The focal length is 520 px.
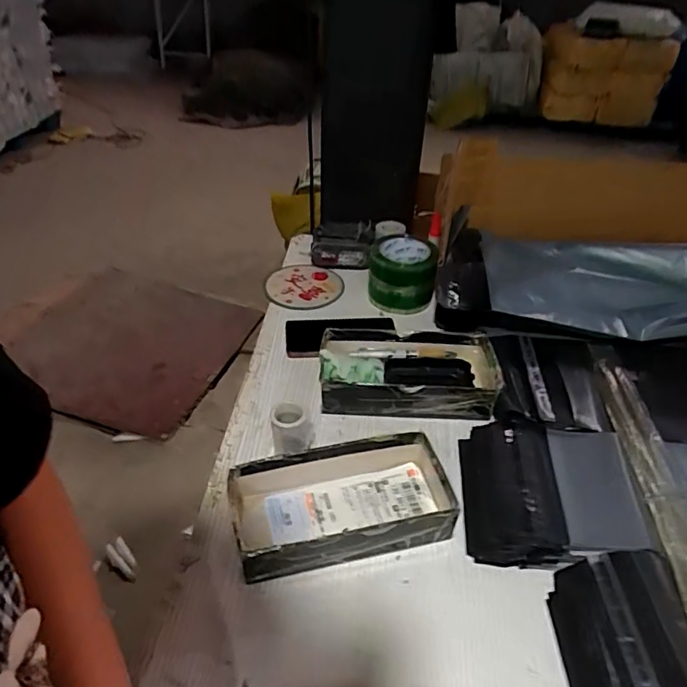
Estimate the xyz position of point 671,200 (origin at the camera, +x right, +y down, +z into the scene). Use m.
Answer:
(0.640, -0.279, 1.018)

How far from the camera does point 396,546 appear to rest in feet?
1.71

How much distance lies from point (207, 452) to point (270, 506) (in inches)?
44.99

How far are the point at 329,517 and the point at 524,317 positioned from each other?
401mm

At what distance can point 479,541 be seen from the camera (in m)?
0.53

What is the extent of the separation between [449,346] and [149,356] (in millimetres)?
1538

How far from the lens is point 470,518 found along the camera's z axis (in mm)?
552

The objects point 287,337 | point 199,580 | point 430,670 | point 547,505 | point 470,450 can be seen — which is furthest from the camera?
point 287,337

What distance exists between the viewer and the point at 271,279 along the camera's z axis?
2.879 ft

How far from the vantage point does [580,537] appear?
51.6 centimetres

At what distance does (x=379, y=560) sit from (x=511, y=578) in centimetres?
12.8

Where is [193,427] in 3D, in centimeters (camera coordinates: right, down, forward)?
(-48.3, 27.0, 167.7)

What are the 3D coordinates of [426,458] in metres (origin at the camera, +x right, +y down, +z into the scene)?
(0.092, 0.127, 0.578)

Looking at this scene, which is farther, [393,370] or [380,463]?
[393,370]

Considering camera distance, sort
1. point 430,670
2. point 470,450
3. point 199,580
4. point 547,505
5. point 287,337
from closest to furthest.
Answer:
point 430,670, point 199,580, point 547,505, point 470,450, point 287,337

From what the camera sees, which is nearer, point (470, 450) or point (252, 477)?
point (252, 477)

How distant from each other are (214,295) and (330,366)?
179.7 centimetres

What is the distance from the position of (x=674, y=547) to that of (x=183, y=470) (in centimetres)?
138.5

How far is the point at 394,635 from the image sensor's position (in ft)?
1.51

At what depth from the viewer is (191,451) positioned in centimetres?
164.1

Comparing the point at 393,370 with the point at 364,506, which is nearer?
the point at 364,506

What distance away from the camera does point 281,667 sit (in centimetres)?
44.0

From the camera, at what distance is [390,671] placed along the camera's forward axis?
43.8 centimetres
